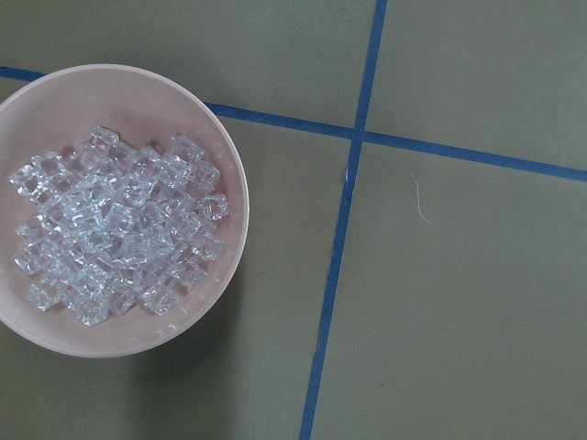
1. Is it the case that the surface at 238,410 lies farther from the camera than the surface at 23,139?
Yes.
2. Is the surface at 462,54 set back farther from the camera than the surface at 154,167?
Yes.
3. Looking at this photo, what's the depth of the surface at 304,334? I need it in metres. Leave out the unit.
0.385
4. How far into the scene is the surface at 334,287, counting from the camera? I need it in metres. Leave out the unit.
0.387
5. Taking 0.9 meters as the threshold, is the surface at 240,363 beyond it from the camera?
No.
